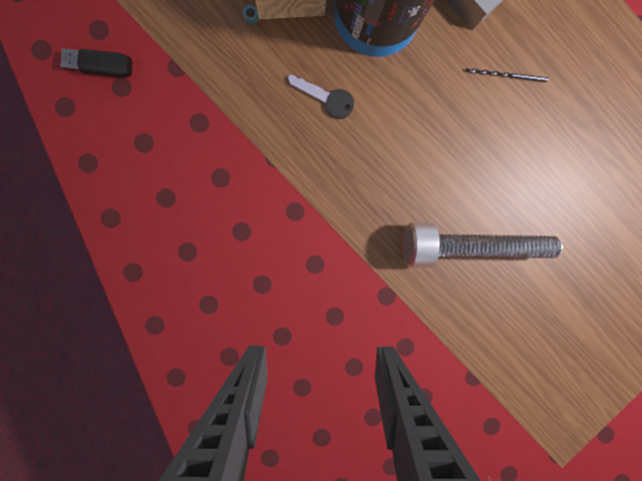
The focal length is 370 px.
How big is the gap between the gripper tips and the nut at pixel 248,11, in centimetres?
About 24.2 centimetres.

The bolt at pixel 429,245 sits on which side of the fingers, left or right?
Right.

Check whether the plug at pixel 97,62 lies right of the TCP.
No.

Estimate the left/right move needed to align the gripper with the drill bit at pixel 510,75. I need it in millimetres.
133 millimetres to the right.

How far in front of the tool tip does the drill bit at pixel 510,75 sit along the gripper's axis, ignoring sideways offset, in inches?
About 7.7 inches.

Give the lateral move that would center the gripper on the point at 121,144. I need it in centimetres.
13.7 centimetres to the left.

